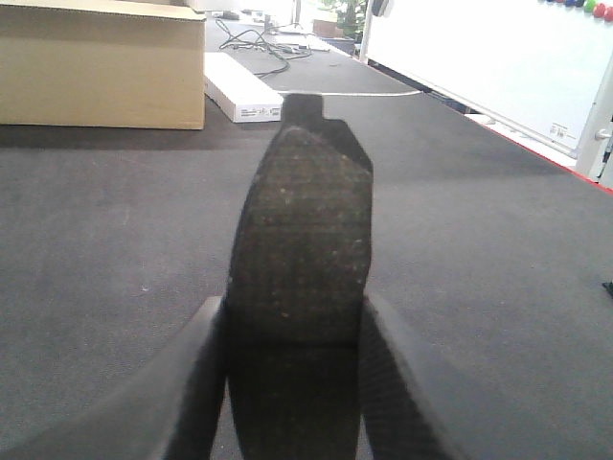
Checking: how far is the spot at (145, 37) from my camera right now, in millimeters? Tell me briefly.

The spot at (145, 37) lies at roughly 922 mm from the camera.

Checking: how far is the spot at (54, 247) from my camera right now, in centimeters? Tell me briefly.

The depth of the spot at (54, 247) is 60.2 cm.

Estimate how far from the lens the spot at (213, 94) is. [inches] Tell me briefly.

From where the picture was taken, the spot at (213, 94) is about 48.7 in away.

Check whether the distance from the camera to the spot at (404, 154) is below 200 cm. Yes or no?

yes

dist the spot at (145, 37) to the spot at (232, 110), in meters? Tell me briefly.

The spot at (145, 37) and the spot at (232, 110) sit about 0.260 m from each other.

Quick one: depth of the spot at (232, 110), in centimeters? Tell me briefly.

The spot at (232, 110) has a depth from the camera of 111.6 cm.

